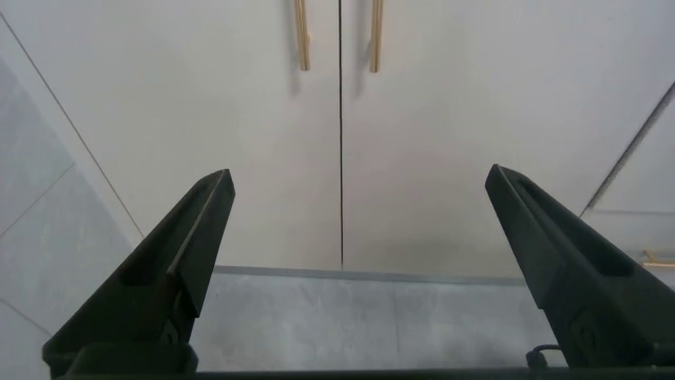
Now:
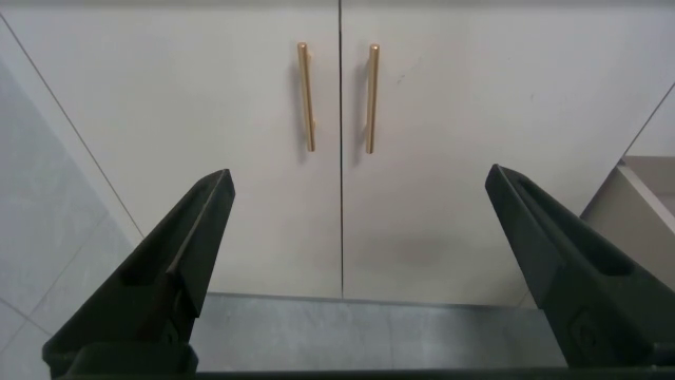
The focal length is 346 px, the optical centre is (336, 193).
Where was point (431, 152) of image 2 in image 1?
[446, 75]
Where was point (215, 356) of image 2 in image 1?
[202, 336]
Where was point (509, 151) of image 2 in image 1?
[539, 72]
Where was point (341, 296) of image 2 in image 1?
[340, 268]
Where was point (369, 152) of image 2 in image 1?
[373, 74]
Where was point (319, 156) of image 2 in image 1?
[313, 83]
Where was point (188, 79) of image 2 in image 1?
out of view
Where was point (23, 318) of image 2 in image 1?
out of view
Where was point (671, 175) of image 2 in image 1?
out of view
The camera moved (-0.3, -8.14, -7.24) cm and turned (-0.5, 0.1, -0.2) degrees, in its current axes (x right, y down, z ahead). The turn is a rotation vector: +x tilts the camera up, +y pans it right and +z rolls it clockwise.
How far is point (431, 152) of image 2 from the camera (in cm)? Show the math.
Match in image 1: (446, 75)
Lens distortion: small
With the camera's turn undone = (446, 75) rotated by (0.5, -0.1, 0.2) degrees = (446, 72)
Disparity in y = 72 − 152 = -80 px
Pixels from centre = 72 − 193 = -121 px
Depth = (focal length × move down − pixels from centre × move ahead) ÷ disparity = (346 × (-8.14) − (-121) × (-7.24)) ÷ (-80) = (-2816.44 − 876.04) ÷ (-80) = -3692.48 ÷ (-80) = 46.2 cm
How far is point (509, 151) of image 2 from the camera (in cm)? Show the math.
Match in image 1: (539, 72)
Lens distortion: small
With the camera's turn undone = (539, 72) rotated by (0.5, -0.1, 0.2) degrees = (539, 69)
Disparity in y = 69 − 151 = -82 px
Pixels from centre = 69 − 193 = -124 px
Depth = (focal length × move down − pixels from centre × move ahead) ÷ disparity = (346 × (-8.14) − (-124) × (-7.24)) ÷ (-82) = (-2816.44 − 897.76) ÷ (-82) = -3714.2 ÷ (-82) = 45.3 cm
